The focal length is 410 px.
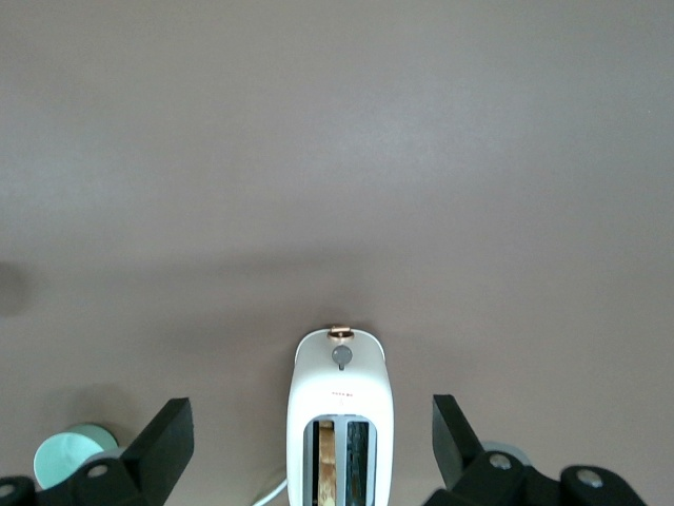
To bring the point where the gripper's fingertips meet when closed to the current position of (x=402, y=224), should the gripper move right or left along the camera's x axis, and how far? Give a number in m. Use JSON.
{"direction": "right", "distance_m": 0.103}

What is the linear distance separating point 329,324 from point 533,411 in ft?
1.173

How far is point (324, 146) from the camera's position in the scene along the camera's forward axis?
22.87 inches

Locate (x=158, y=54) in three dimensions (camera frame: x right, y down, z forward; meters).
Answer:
(-0.252, -0.279, 0.563)

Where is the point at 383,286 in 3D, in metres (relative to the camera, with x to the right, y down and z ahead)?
(0.067, 0.048, 0.616)

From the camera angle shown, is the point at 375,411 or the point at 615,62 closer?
the point at 375,411

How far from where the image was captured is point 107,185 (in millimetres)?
597

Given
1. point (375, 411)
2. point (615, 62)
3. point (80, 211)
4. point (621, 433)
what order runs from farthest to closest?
point (621, 433) > point (80, 211) > point (615, 62) > point (375, 411)

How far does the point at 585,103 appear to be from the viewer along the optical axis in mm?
562

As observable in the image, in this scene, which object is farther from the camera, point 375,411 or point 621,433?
point 621,433

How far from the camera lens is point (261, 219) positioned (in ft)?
1.976

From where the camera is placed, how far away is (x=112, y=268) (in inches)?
24.44

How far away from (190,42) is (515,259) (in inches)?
21.99

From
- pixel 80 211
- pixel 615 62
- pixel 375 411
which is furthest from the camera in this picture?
pixel 80 211

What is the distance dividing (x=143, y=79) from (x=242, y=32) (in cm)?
15.5

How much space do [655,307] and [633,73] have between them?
1.123 ft

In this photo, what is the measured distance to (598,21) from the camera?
1.780 feet

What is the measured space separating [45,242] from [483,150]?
0.667 metres

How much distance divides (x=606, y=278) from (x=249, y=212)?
542mm

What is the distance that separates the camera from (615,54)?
0.549m

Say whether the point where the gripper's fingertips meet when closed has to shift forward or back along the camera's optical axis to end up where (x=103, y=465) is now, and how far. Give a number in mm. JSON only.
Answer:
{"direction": "back", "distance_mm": 55}

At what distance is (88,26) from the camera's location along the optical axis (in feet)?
1.832

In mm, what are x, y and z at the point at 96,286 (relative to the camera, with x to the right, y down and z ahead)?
(-377, 49, 626)

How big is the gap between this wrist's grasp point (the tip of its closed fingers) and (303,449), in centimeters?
36.8

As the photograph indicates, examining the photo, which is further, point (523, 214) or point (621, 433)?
point (621, 433)

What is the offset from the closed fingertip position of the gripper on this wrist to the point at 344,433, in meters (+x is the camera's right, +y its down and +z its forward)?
(0.017, 0.152, 0.316)

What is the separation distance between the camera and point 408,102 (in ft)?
1.862
